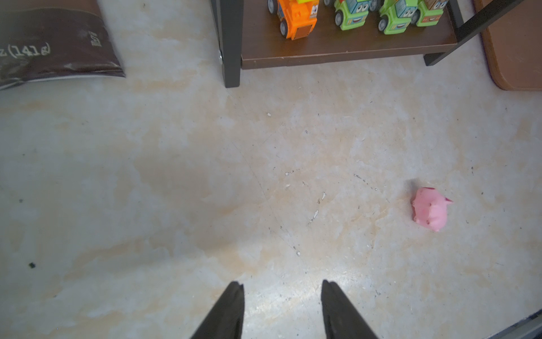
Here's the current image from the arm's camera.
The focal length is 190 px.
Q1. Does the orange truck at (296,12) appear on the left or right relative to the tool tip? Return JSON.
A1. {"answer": "right"}

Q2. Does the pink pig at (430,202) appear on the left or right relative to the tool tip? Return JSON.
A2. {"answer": "right"}

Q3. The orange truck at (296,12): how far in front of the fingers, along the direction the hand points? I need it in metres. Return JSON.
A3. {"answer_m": 0.132}

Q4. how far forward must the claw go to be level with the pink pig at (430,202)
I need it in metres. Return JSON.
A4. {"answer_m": 0.115}

